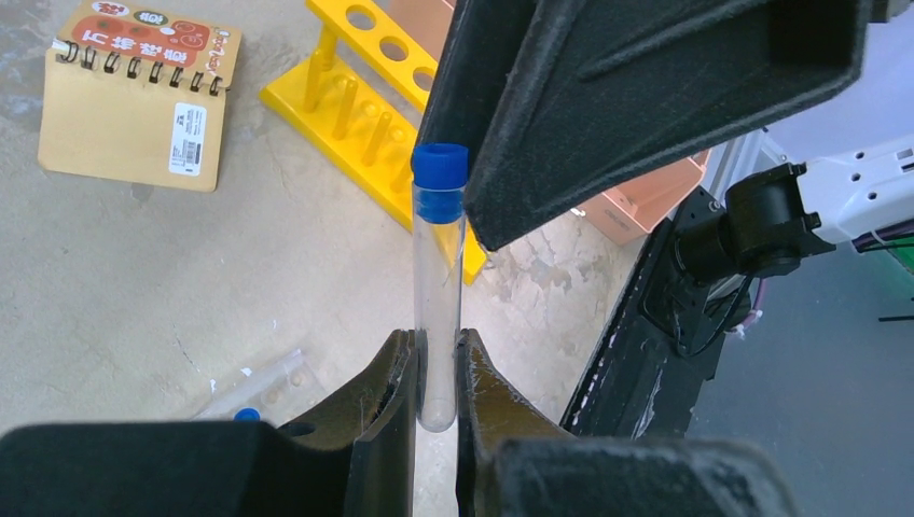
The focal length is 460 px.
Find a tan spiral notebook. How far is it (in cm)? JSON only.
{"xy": [138, 59], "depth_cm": 31.6}
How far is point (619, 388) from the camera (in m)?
0.429
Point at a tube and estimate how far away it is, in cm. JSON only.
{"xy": [439, 158], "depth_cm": 10.2}
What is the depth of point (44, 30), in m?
0.329
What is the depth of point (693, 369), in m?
0.469
